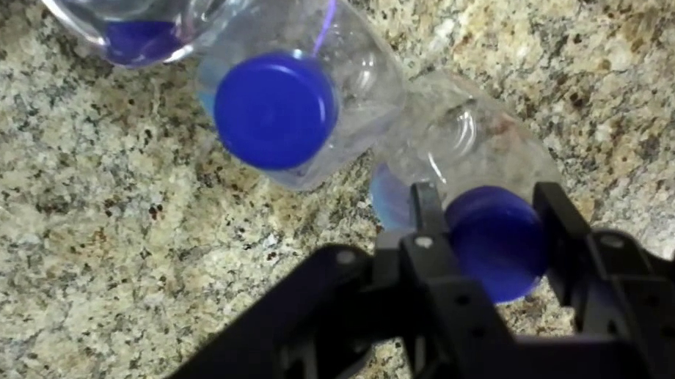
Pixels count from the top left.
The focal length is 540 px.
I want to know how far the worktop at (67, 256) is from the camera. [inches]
14.1 inches
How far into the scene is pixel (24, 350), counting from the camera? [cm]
38.1 centimeters
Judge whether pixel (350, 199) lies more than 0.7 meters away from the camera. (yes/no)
no
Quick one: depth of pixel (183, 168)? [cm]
33.4 centimeters
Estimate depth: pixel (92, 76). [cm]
32.2 centimeters
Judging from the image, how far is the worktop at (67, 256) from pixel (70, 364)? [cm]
7.9 centimeters
